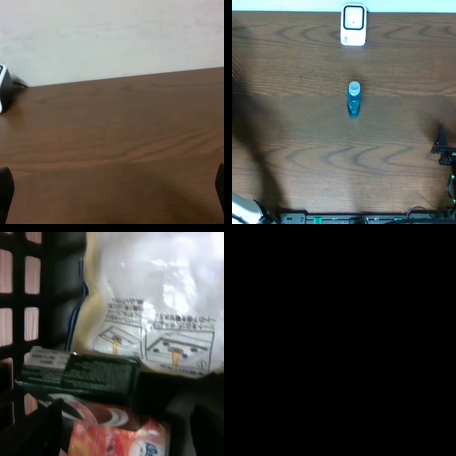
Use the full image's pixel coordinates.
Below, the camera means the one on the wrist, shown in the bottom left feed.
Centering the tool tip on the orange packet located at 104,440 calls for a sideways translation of 14 millimeters to the left.
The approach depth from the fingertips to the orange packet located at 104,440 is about 33 millimeters.
